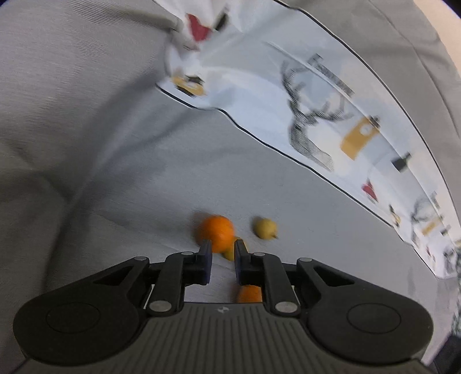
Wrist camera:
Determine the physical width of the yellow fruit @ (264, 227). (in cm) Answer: roughly 2.9 centimeters
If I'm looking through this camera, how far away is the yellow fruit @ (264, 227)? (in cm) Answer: roughly 25.3 centimeters
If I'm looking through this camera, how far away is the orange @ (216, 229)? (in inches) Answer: roughly 8.1 inches
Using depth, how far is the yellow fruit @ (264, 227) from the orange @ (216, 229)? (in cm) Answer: roughly 7.3 centimeters
